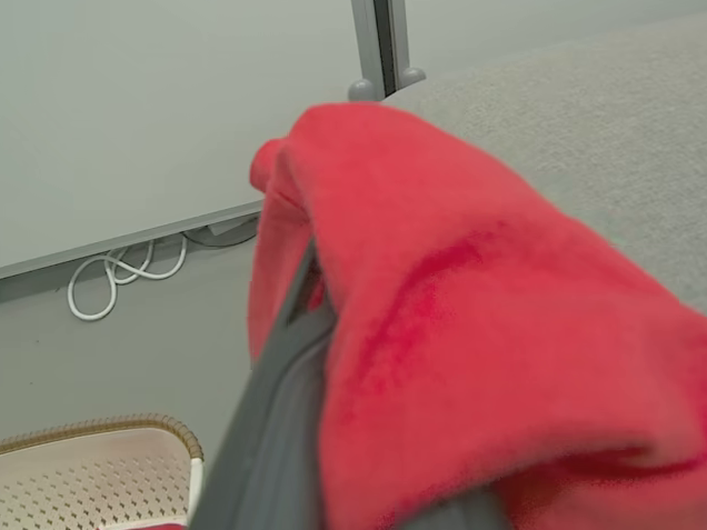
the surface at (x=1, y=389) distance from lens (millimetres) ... 754
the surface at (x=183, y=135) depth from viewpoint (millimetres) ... 768
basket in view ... yes
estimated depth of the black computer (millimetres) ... not in this picture
